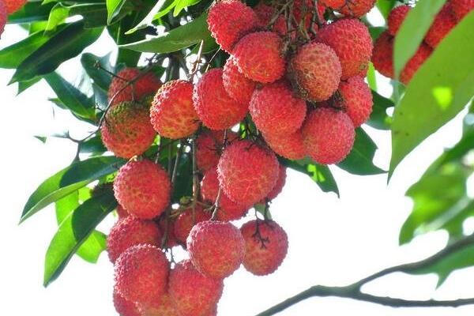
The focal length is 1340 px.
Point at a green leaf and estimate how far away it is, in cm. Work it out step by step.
Location: (69, 182)
Endpoints: (23, 208), (118, 158)
Span in the image = √((118 - 23)² + (208 - 158)²) = 107 px
True span ≈ 6.6 cm
Depth = focal length × true span / span in the image = 1340 × 6.6 / 107 = 82.7 cm
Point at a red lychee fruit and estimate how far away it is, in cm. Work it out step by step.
Location: (247, 172)
Endpoints: (244, 141), (250, 205)
Span in the image = √((250 - 244)² + (205 - 141)²) = 64 px
True span ≈ 3.3 cm
Depth = focal length × true span / span in the image = 1340 × 3.3 / 64 = 69.1 cm
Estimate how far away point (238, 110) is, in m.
0.675
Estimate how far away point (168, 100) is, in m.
0.696
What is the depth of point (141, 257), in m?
0.722
